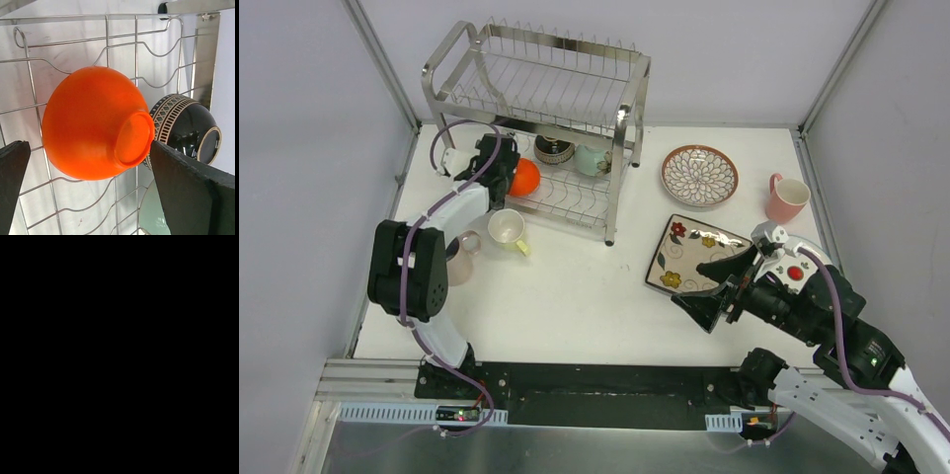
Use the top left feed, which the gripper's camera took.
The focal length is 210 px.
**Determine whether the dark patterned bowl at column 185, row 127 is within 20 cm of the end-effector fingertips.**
Yes

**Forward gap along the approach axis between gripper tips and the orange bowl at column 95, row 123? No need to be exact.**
Around 2 cm

